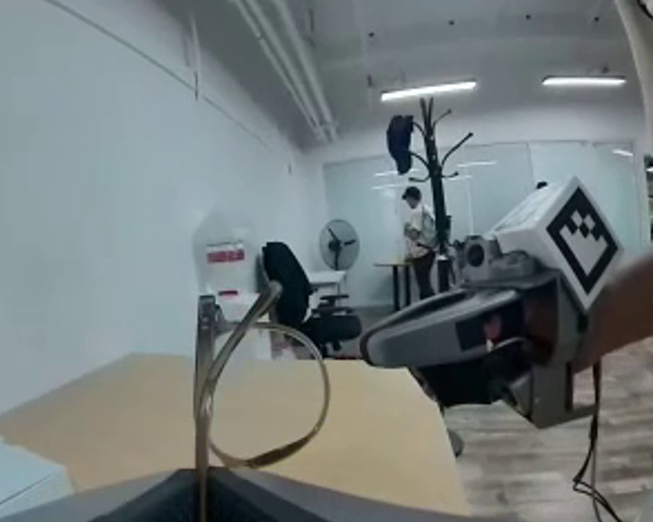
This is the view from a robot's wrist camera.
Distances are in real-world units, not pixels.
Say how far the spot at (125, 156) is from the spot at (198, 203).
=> 23.9 inches
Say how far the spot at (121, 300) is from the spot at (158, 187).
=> 22.9 inches
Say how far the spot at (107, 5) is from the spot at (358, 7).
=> 108.9 inches
